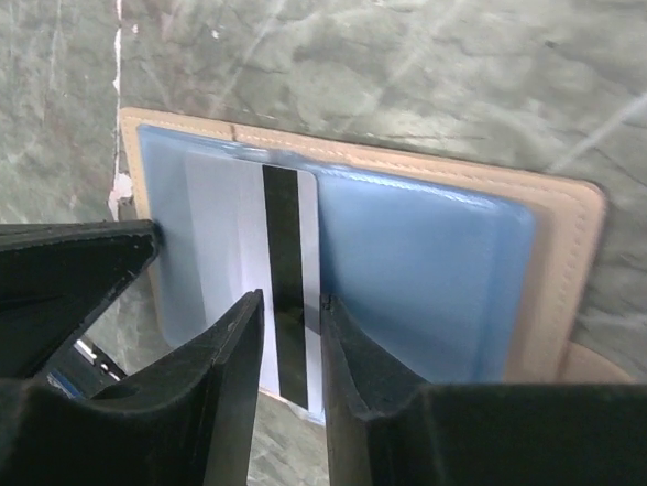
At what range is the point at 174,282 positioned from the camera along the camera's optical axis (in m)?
0.196

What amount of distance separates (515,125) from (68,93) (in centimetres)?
17.5

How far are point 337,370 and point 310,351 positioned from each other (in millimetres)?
76

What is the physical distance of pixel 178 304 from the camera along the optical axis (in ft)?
0.661

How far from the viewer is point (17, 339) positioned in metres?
0.161

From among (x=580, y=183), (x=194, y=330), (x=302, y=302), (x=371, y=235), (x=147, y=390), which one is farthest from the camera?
(x=194, y=330)

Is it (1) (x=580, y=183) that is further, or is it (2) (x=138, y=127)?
(2) (x=138, y=127)

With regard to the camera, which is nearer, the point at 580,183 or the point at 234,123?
the point at 580,183

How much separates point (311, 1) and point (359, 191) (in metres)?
0.049

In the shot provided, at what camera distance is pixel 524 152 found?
4.20 inches

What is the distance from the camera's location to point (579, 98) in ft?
0.317

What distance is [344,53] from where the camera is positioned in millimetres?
120

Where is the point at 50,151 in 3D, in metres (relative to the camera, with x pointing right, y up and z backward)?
(-0.129, 0.043, -0.220)

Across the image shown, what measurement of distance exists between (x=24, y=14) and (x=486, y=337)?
210mm

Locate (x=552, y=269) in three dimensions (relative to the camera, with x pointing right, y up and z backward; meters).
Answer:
(0.054, -0.006, -0.113)

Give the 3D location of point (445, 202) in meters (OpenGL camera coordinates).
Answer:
(0.030, 0.010, -0.119)

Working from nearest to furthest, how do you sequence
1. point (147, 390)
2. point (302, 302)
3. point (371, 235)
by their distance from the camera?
point (147, 390), point (371, 235), point (302, 302)

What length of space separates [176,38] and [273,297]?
3.49 inches

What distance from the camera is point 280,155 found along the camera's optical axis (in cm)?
14.2

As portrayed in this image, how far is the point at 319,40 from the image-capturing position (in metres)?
0.122

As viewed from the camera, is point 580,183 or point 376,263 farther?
point 376,263

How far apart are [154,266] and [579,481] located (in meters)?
0.194

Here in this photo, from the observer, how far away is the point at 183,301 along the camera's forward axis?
0.198 meters
